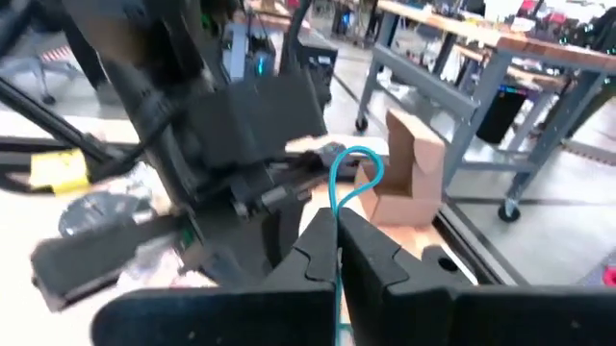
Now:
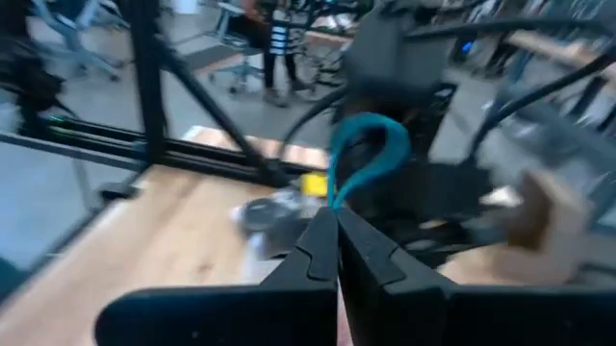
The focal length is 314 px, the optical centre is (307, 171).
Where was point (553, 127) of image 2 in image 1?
[421, 84]
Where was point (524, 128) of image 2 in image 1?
[400, 89]
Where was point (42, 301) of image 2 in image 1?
out of view
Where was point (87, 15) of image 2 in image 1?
out of view
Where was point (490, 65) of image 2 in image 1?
[368, 35]
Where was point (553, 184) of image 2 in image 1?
[416, 126]
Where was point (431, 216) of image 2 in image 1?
moved
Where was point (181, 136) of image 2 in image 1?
out of view
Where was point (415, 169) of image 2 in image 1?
moved
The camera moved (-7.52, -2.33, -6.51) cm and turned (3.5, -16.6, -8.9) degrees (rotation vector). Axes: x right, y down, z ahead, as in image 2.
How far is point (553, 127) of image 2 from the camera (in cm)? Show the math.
Same point in image 1: (421, 84)
Lens distortion: small
Corrected for the turn = (421, 84) rotated by (-3.5, 16.6, 8.9) degrees = (550, 120)
Parallax in y = 120 − 127 = -7 px, too small to triangulate
Depth by eye ≈ 160.1 cm
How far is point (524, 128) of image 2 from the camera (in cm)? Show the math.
Same point in image 1: (400, 89)
Lens distortion: small
Corrected for the turn = (400, 89) rotated by (-3.5, 16.6, 8.9) degrees = (522, 124)
Parallax in y = 124 − 128 = -4 px, too small to triangulate
Depth by eye ≈ 241.1 cm
